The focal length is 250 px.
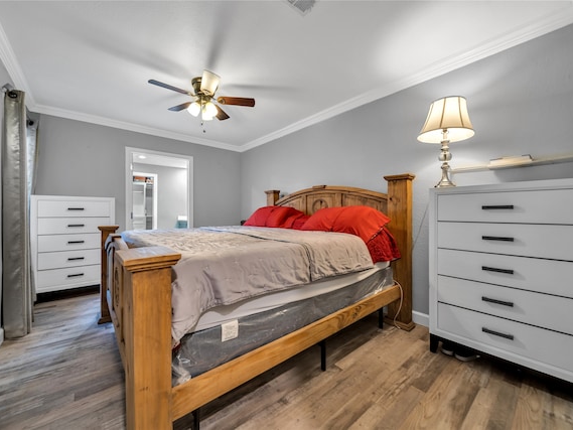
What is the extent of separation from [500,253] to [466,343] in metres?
0.64

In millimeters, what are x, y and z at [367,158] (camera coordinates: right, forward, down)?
(894, 2801, -634)

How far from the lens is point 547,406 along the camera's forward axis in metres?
1.34

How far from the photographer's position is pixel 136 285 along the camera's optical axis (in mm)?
830

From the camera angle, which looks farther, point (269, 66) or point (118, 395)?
point (269, 66)

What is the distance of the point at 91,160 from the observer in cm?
337

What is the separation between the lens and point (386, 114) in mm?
2630

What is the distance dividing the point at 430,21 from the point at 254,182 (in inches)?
132

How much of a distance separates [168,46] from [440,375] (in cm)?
305

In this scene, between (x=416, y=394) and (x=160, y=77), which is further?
(x=160, y=77)

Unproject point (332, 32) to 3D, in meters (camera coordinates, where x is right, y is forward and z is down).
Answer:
(0.34, 1.83, -1.35)

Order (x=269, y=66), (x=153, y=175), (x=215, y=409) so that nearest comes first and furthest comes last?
(x=215, y=409) → (x=269, y=66) → (x=153, y=175)

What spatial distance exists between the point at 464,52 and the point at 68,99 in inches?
161

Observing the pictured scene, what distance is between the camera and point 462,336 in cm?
168

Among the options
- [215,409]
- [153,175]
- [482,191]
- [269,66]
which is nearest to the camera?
[215,409]

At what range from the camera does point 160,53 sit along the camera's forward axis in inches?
79.4

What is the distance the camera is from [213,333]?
109 cm

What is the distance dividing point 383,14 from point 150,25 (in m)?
1.61

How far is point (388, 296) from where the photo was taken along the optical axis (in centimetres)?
215

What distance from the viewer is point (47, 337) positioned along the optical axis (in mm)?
1949

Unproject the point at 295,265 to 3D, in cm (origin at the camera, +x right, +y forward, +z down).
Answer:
(5, 142, 29)

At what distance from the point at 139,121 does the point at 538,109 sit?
4306 millimetres

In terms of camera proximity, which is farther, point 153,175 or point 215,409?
point 153,175
